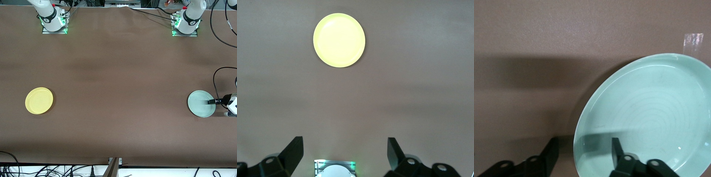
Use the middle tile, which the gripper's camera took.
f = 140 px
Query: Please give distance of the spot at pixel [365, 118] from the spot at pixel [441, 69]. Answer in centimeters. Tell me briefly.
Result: Approximately 35.7cm.
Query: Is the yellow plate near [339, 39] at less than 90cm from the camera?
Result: yes
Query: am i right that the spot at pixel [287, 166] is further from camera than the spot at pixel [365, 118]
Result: no
